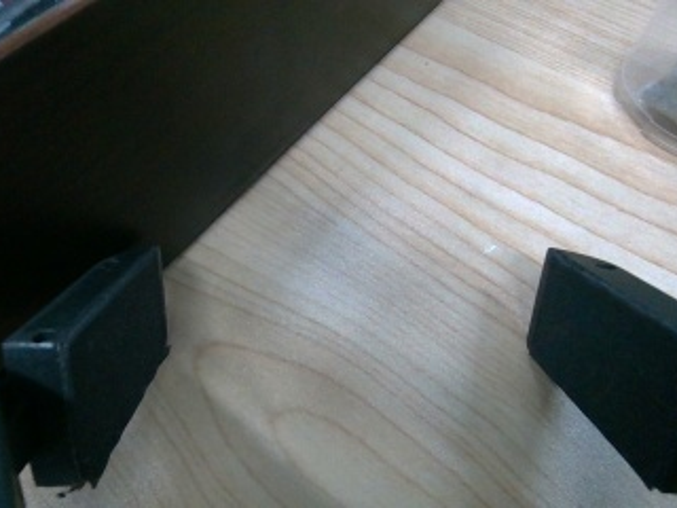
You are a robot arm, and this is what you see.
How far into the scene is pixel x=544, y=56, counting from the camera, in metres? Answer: 0.149
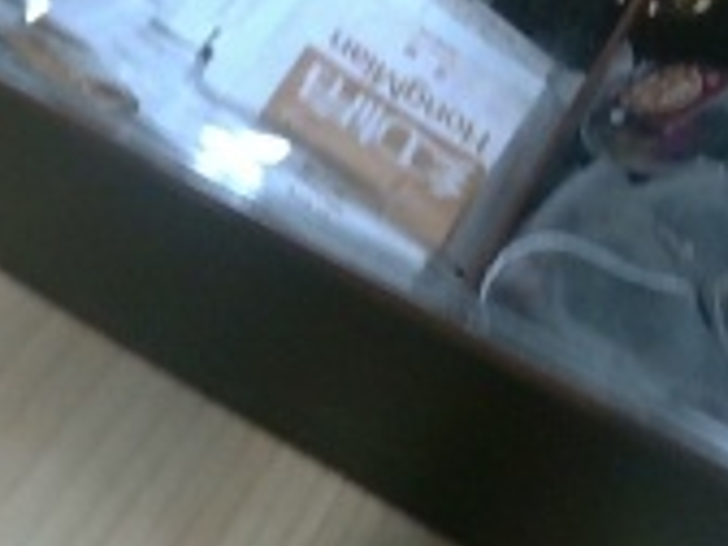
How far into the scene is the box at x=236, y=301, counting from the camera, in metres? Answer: 0.150
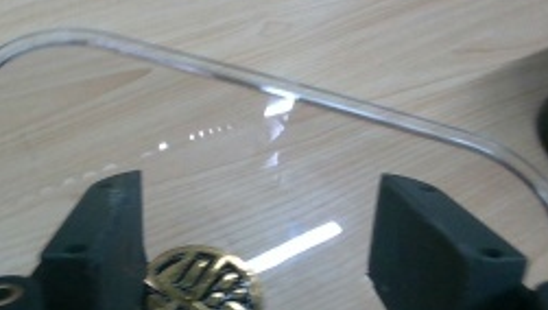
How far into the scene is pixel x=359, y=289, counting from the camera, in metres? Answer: 0.162
